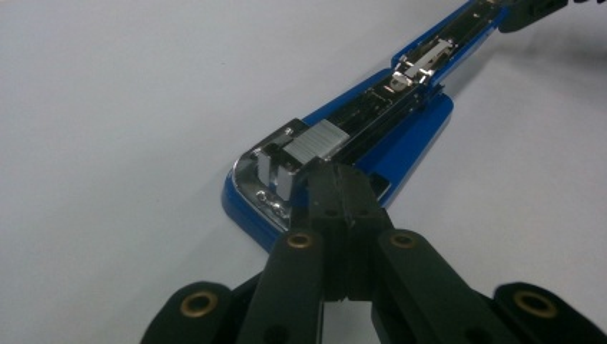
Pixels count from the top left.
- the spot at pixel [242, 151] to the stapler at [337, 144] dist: 5.9 cm
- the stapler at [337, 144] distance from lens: 10.9 cm
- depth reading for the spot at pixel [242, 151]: 15.1 cm
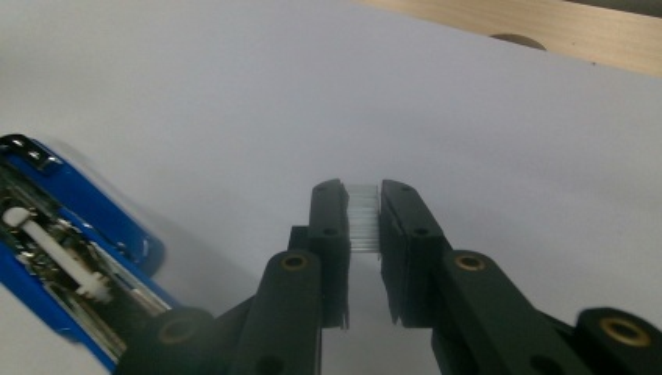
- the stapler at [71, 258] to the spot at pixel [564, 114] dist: 23.2 cm
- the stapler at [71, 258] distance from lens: 12.2 cm
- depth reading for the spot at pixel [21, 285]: 14.0 cm
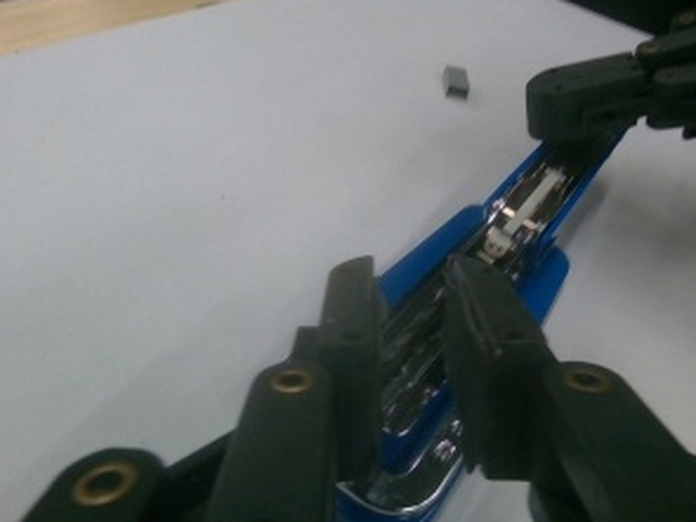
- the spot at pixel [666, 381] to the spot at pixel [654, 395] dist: 1.0 cm
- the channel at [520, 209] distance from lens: 18.1 cm
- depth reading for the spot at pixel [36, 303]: 16.0 cm
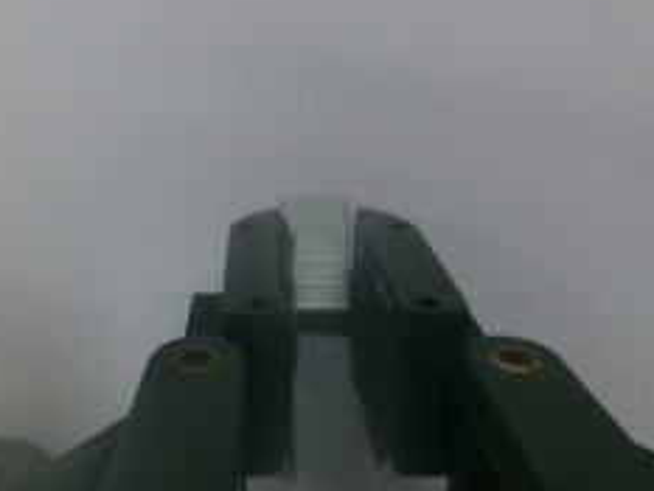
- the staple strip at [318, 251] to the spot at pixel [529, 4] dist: 10.3 cm
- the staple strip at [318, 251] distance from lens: 9.5 cm
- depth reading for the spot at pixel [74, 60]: 14.2 cm
